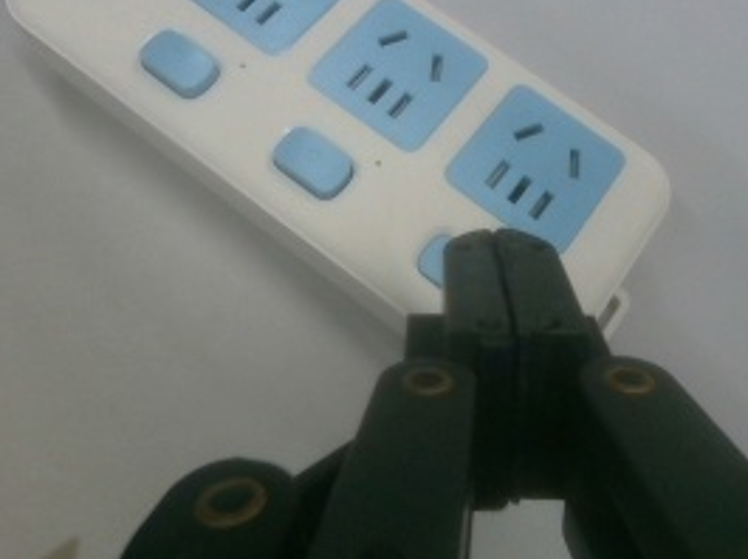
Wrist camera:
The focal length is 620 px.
How much distance separates the camera from the blue switch at 176,60? Report lengths in cm. A rough figure will do. Number only.
15
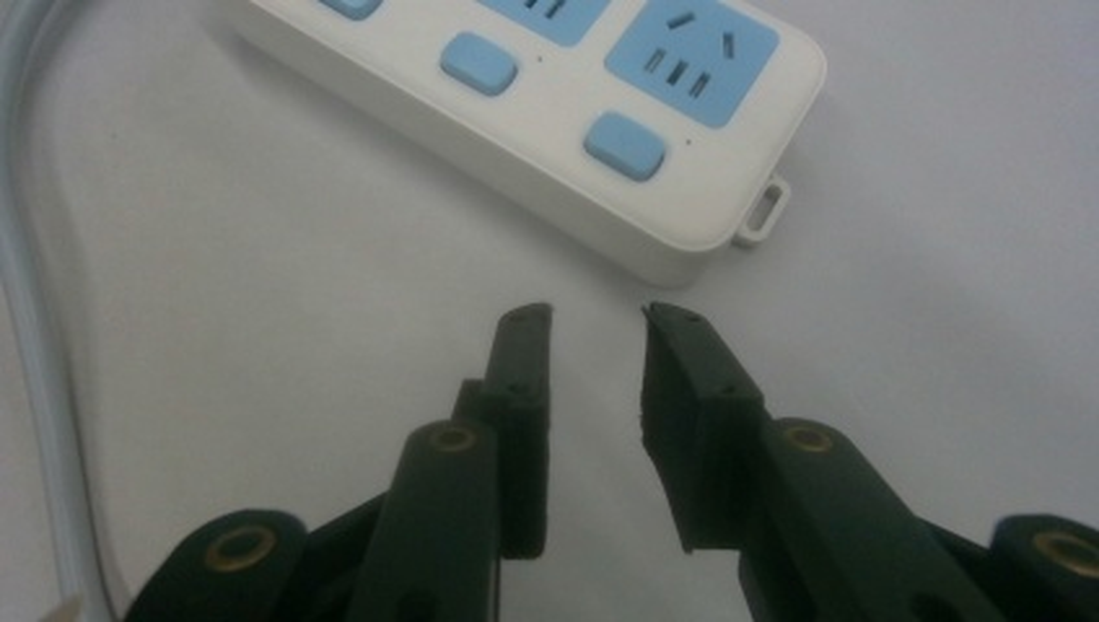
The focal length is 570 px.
How much distance separates the camera from the power strip at 615,107? Report lengths in cm. A rough figure will do. Number only.
14
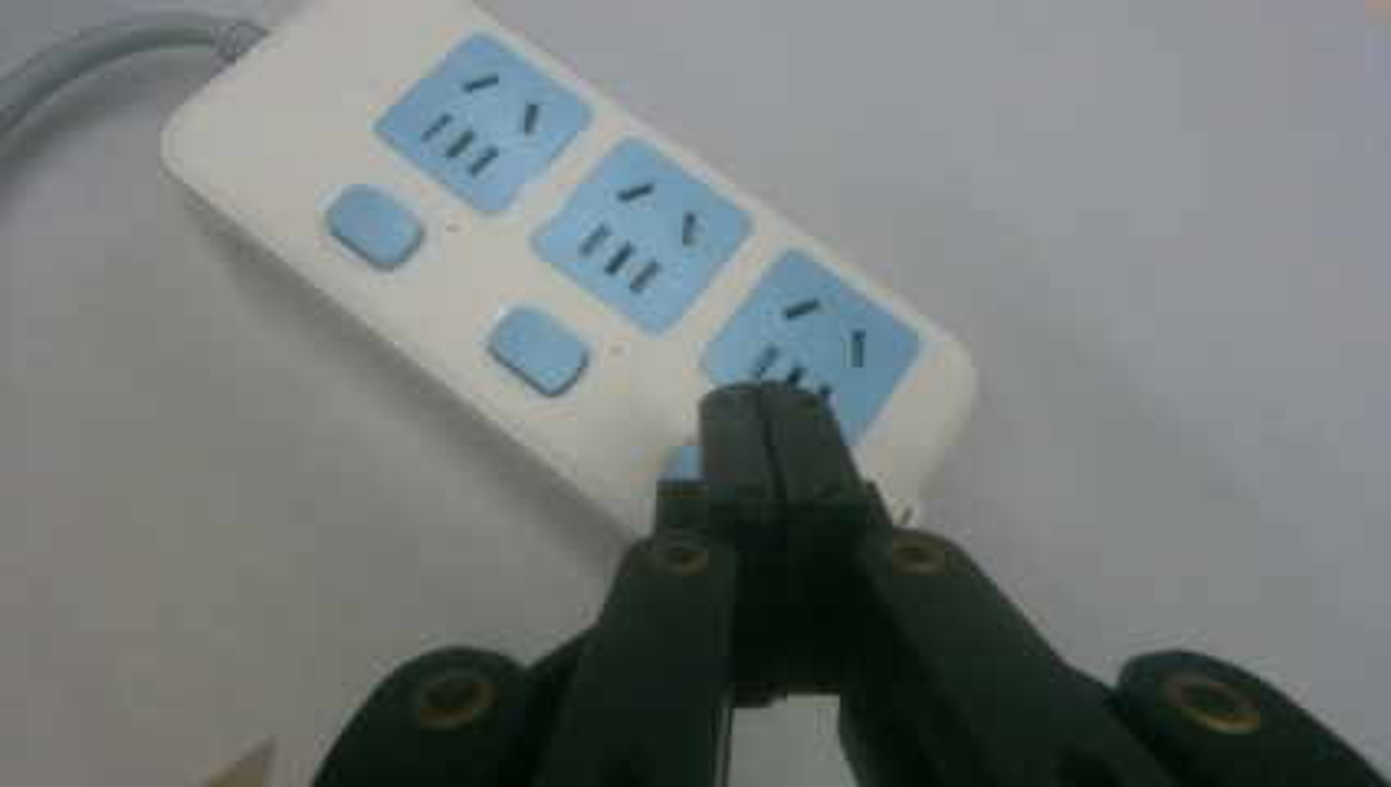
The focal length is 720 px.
How much distance separates the camera from the power strip at 585,283? Report lengths in cm. A rough figure will do. Number only.
14
